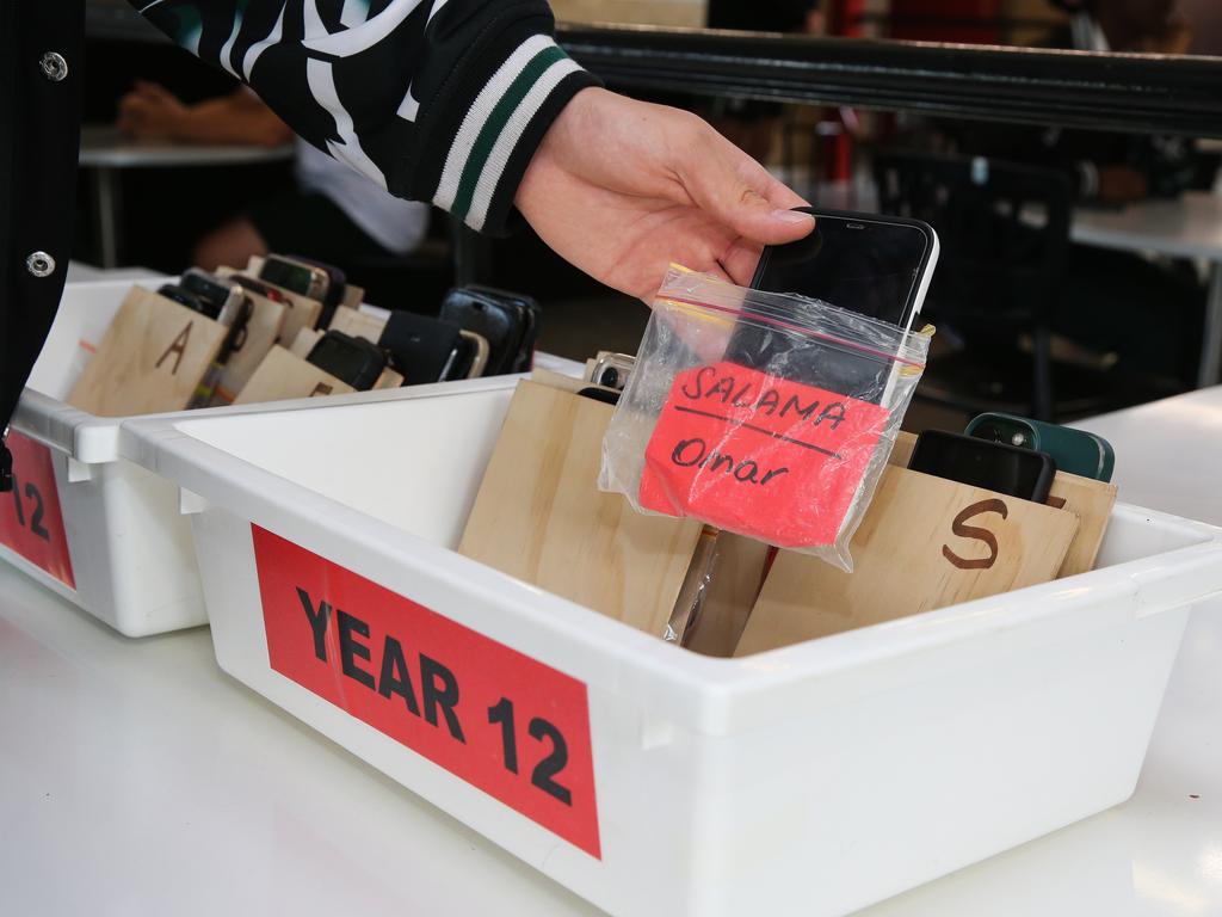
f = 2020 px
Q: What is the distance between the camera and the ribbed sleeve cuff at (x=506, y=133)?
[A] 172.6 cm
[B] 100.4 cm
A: B
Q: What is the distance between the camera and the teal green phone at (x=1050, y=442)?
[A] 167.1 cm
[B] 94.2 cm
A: B
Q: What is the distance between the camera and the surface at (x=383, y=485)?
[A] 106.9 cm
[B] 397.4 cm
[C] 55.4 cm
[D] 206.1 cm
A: A
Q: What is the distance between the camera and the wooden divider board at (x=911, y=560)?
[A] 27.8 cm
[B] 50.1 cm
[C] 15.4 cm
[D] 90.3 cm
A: D
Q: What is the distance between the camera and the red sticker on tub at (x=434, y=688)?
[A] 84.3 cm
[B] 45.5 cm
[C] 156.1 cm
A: A
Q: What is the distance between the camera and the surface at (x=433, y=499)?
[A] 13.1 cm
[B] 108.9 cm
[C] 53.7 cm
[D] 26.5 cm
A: B
